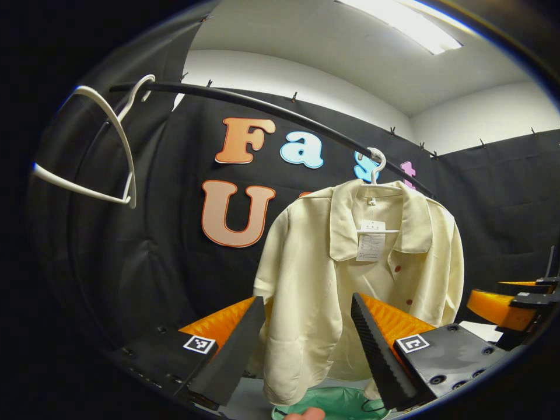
- delta depth point <404, 286> vs point <440, 291>? [cm]
- 5.8 cm
- I'd like to know the distance between point <404, 286> and the black rail at <286, 116>. [cm]
- 40.1 cm
- Measure the cream shirt at <338, 279> to point <402, 213>, straight line. [cm]
- 18.3 cm
- which one closer to camera, point <269, 202> or point <403, 259>?
- Point <403, 259>
